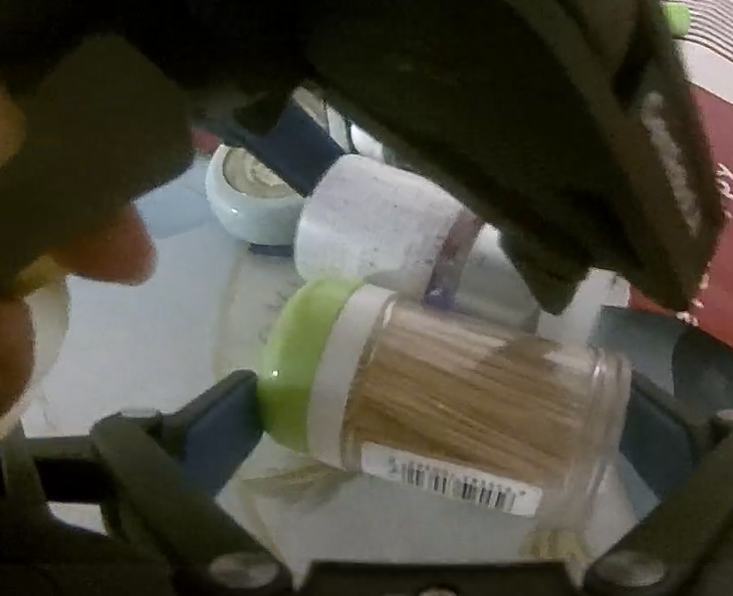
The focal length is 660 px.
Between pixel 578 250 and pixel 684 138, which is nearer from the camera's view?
pixel 684 138

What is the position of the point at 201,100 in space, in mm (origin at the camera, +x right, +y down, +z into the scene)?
(-21, -24, 77)

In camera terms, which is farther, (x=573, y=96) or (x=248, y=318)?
(x=248, y=318)

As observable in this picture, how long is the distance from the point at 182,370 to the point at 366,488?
0.069m

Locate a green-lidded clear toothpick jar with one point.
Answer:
(454, 403)

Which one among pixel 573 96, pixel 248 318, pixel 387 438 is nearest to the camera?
pixel 573 96

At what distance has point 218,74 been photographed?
7.3 cm

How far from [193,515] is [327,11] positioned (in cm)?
5.6

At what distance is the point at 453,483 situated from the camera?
4.66 inches

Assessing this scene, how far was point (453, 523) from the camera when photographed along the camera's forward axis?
0.165 meters

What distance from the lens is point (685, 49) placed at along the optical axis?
273mm

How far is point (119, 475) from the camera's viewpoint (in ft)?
0.254

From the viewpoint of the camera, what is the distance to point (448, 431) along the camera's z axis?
11.7 centimetres

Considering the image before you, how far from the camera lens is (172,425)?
0.337 ft

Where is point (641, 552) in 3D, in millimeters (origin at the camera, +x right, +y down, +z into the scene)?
(27, 27, 59)

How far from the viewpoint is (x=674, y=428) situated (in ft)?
0.330

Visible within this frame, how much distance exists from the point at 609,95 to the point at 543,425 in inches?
2.73

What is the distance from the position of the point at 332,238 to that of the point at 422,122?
106 mm
